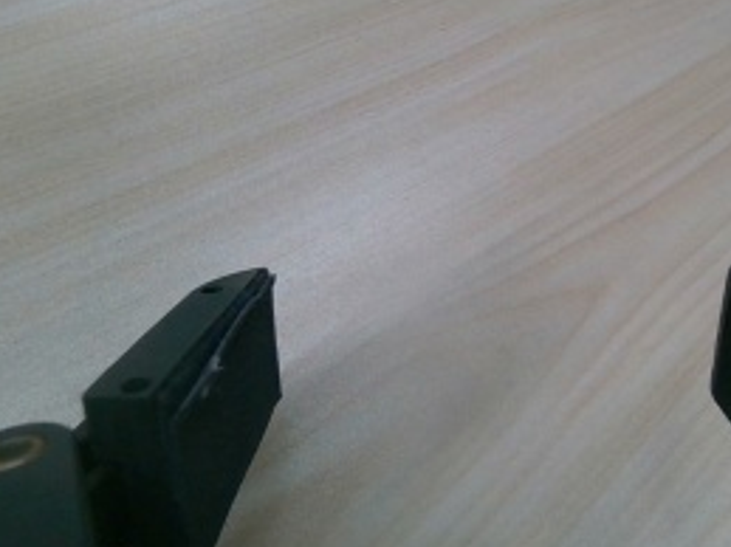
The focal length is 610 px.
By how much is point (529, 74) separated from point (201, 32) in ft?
0.29

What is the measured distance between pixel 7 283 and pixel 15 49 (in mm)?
58

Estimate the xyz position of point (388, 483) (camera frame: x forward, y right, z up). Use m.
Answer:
(0.125, 0.005, -0.042)

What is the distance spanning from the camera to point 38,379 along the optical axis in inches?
4.85

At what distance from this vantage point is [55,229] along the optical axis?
0.440ft

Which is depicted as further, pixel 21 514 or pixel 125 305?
pixel 125 305

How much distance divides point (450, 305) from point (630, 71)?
0.331 feet

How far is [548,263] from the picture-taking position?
0.15 meters

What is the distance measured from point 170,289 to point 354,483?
0.06 m

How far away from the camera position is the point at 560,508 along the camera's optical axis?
128 mm

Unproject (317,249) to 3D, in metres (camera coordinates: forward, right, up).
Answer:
(0.142, -0.010, 0.006)

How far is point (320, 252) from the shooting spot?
0.14 metres

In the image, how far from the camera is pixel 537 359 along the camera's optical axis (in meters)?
0.14

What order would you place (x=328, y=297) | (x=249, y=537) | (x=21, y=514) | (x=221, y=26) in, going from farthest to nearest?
(x=221, y=26)
(x=328, y=297)
(x=249, y=537)
(x=21, y=514)

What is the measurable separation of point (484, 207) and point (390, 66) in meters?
0.05

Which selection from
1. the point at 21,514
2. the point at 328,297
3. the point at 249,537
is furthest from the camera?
the point at 328,297

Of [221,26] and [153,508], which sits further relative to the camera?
[221,26]

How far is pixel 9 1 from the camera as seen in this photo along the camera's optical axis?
15.3cm

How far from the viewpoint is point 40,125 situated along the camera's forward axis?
0.14m

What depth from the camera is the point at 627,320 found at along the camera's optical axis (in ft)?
0.48

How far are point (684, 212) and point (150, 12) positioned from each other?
15.0 cm

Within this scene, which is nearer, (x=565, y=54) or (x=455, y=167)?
(x=455, y=167)

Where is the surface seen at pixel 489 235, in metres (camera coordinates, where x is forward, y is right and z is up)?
(0.150, 0.031, 0.010)
